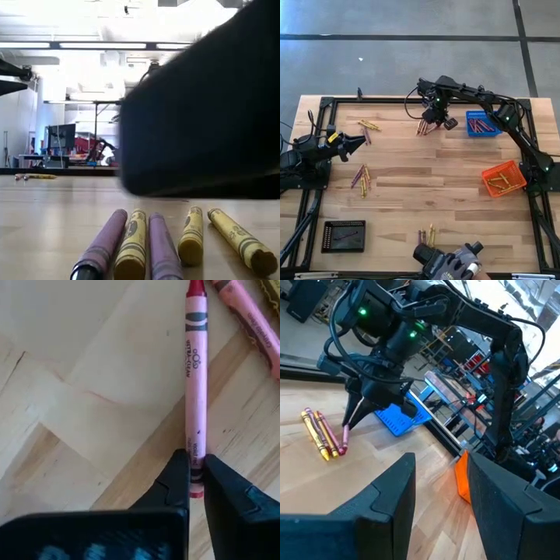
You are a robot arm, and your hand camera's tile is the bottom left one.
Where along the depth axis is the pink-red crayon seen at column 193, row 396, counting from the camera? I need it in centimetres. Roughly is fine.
Around 8 cm.
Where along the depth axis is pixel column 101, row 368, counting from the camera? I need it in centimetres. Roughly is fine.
Around 10 cm.
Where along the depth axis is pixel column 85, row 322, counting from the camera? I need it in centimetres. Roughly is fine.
Around 9 cm.
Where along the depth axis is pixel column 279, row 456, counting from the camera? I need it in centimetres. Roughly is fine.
Around 8 cm.
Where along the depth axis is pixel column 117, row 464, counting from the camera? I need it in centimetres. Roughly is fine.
Around 10 cm.
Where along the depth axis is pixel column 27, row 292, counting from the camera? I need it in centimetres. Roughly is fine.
Around 10 cm.
